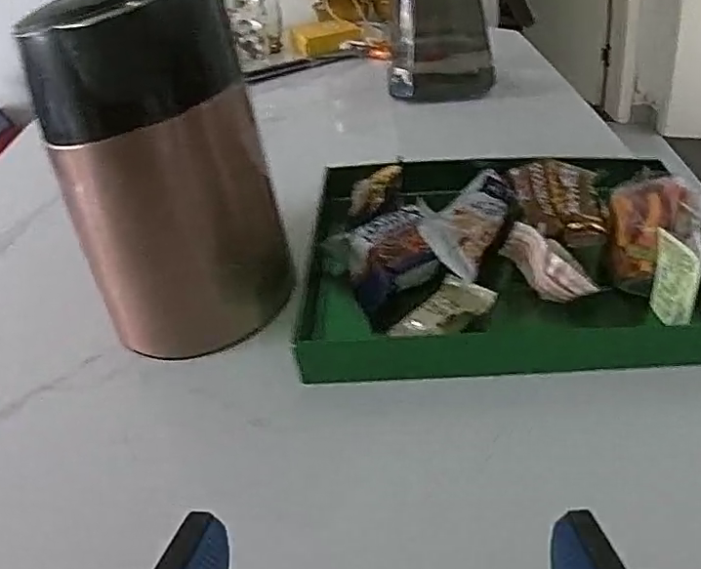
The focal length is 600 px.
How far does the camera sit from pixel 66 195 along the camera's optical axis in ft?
1.128

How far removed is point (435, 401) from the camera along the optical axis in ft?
1.099

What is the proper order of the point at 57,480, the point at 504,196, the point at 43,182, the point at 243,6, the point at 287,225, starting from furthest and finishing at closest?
the point at 243,6 > the point at 43,182 > the point at 287,225 > the point at 504,196 > the point at 57,480

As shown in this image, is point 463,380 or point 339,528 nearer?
point 339,528

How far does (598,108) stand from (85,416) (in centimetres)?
235.8

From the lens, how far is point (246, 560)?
0.883 feet

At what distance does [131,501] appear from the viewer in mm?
304

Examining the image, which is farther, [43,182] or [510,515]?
[43,182]

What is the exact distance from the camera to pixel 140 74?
0.296m

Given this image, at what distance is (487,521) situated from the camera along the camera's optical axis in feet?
0.890

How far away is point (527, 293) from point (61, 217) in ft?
1.562

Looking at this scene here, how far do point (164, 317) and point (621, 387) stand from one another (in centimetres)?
28.7

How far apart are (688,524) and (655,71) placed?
2.130 m

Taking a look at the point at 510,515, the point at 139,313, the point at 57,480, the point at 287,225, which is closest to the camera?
the point at 510,515

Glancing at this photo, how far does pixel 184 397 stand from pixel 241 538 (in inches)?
4.34

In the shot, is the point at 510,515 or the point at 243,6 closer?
the point at 510,515

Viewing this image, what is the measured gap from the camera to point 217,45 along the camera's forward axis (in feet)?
1.075

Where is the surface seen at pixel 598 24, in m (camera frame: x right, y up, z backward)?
(0.942, 1.050, -2.070)

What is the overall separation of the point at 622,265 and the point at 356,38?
25.57 inches

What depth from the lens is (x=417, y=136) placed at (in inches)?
24.04

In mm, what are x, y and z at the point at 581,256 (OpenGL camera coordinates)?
(165, 23, -412)

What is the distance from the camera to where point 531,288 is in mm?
399

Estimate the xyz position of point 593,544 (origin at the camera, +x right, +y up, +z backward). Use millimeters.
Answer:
(42, -44, -91)
